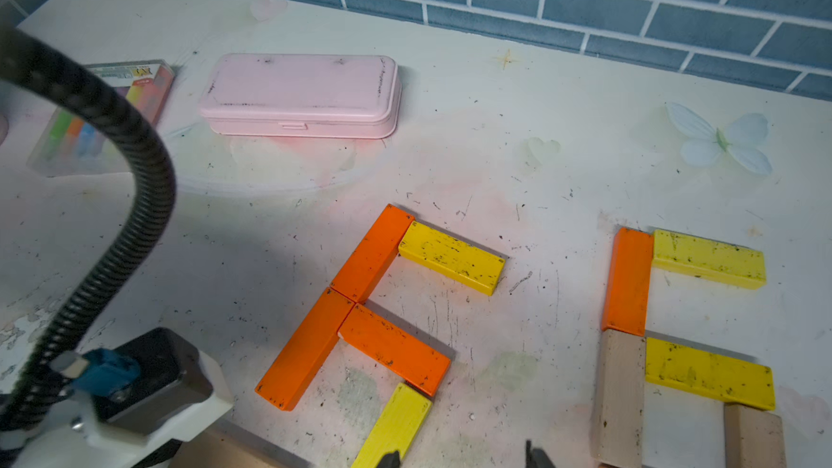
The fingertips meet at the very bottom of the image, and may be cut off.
lateral offset of the yellow side bar @ 731,380 from the gripper fingers? I need it in cm. 20.1 centimeters right
lateral offset of the yellow block @ 465,263 from the gripper fingers? I need it in cm. 0.7 centimeters right
lateral offset of the orange block @ 285,382 from the gripper fingers? I need it in cm. 13.1 centimeters left
lateral offset of the pink case @ 269,95 from the gripper fingers? I need it in cm. 19.6 centimeters left
How big a vertical shift, in the tool frame, aims the gripper at the pink case @ 269,95? I need it in cm. 10.0 centimeters up
What's the along-axis gap between the gripper tips and the pink case @ 269,95? I need it in cm. 31.2 centimeters
